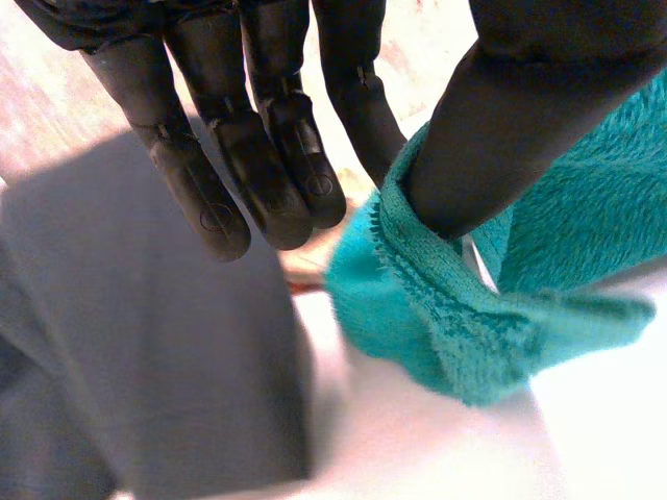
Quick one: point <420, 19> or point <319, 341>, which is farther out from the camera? Point <420, 19>
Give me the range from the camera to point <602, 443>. 5.8in
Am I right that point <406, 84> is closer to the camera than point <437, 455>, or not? No
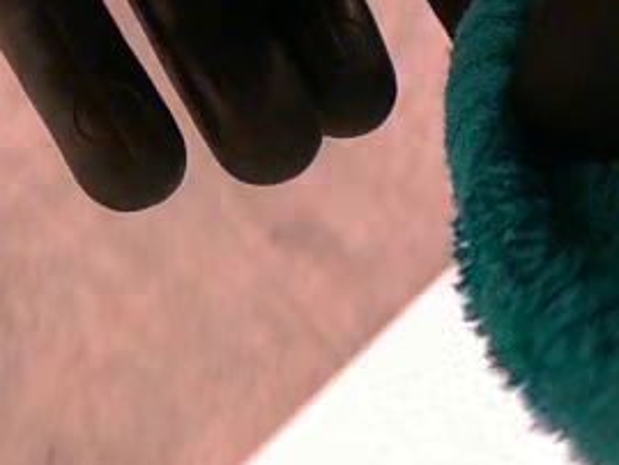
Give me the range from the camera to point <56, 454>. 25.6in
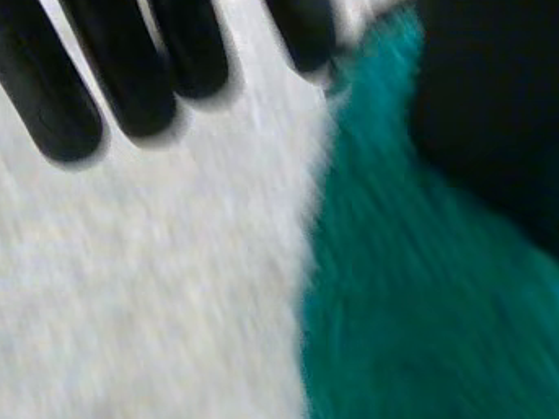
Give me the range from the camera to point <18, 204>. 26.2in
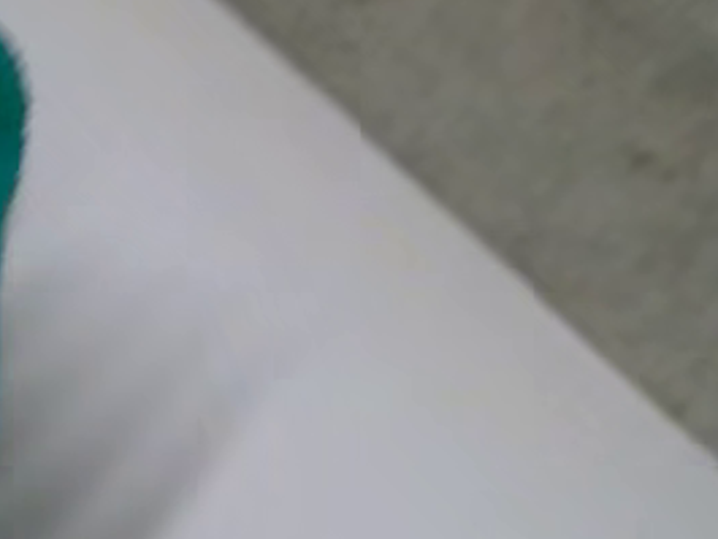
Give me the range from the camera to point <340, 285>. 21.1in
